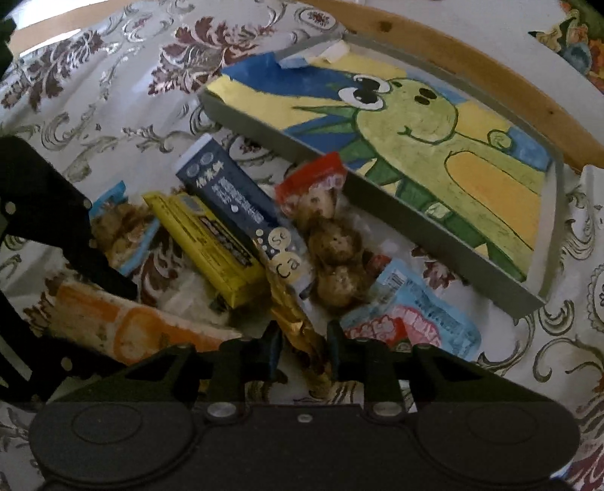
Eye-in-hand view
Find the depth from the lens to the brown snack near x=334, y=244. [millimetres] Looks like 176 mm.
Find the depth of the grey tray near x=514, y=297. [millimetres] Looks like 154 mm.
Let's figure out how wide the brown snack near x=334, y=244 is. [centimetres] roughly 3.5 cm
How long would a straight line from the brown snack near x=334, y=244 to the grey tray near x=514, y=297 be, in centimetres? Estimated: 13.2 cm.
